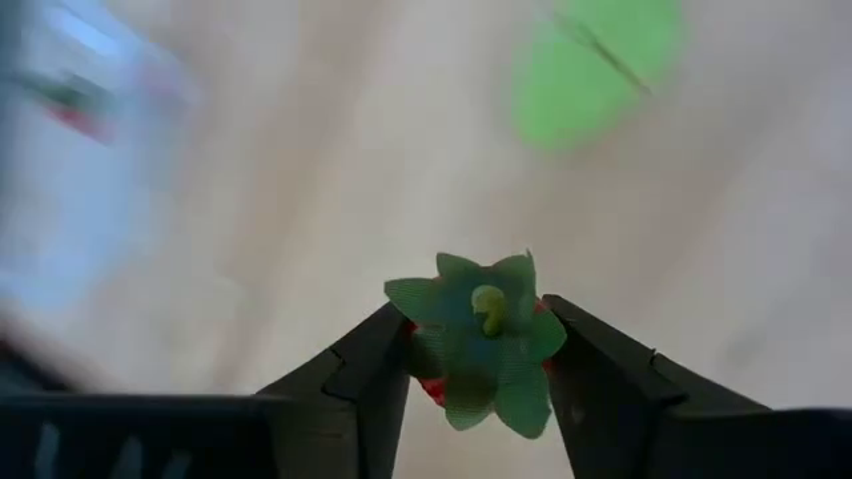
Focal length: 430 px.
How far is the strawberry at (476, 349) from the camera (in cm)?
8.9
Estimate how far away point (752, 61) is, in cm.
19.3
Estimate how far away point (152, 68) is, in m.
0.269
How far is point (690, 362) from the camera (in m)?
0.222
